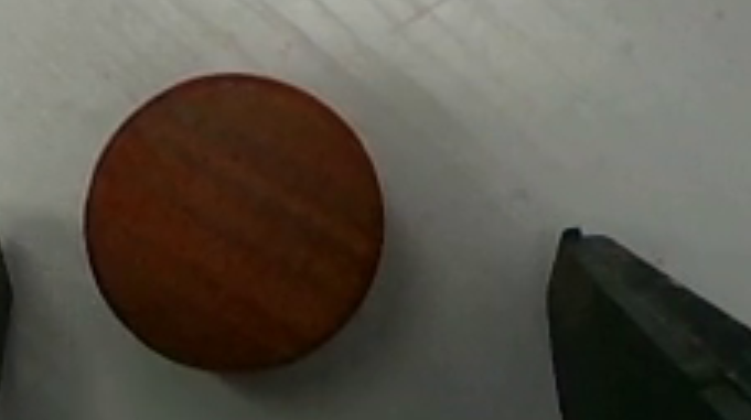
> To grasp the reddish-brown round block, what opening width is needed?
about 3.0 cm
